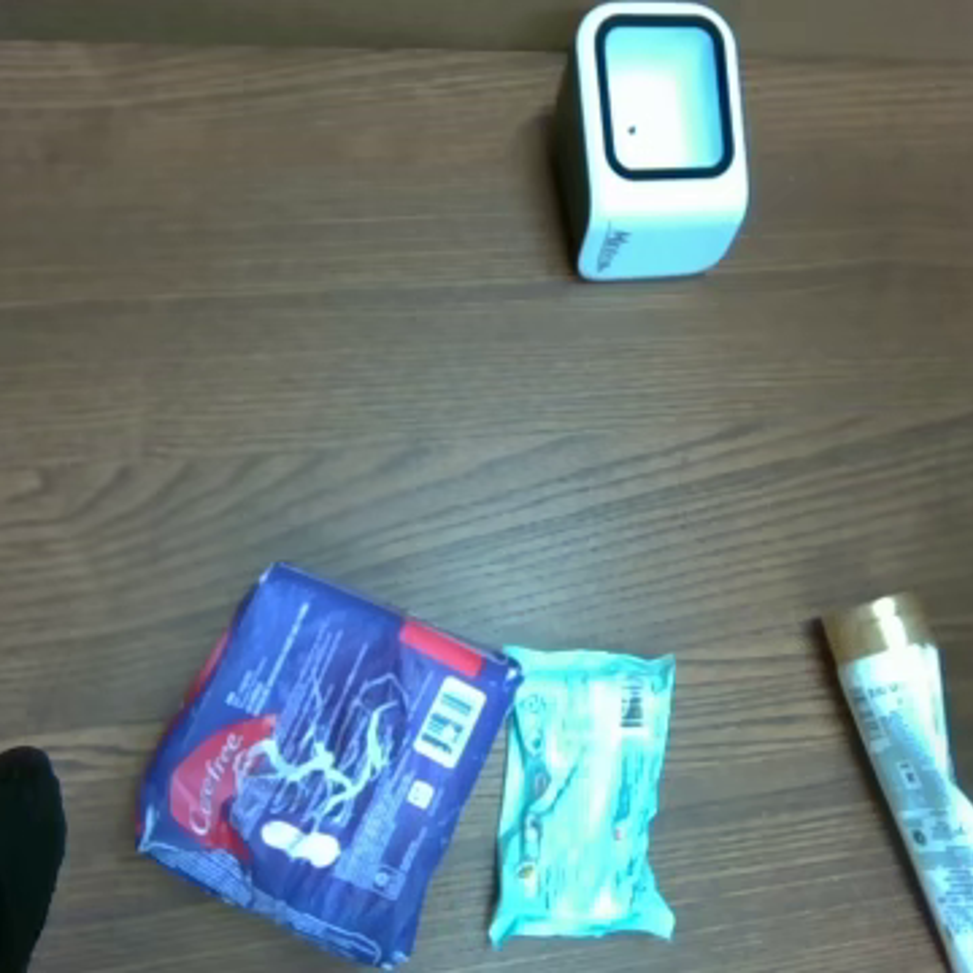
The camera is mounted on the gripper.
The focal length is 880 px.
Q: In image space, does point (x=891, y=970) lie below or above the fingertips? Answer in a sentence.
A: Point (x=891, y=970) appears below the fingertips in the image.
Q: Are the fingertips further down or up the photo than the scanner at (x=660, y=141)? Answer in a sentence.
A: The fingertips are further down in the photo.
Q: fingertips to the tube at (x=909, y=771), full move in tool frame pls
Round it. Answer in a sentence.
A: Shift 19 cm to the right, 23 cm down and 24 cm forward.
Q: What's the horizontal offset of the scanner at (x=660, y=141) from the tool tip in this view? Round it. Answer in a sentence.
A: The TCP must translate sideways to align with the scanner at (x=660, y=141), by 8 cm to the right.
